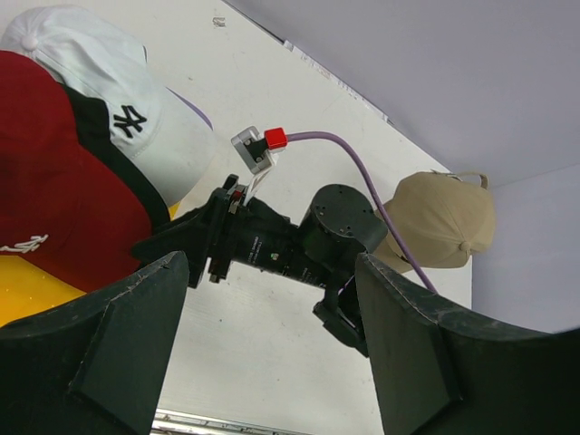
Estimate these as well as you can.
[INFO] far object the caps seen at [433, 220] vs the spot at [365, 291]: The caps seen at [433, 220].
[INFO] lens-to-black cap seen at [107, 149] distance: 38cm.
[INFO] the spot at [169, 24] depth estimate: 61cm.
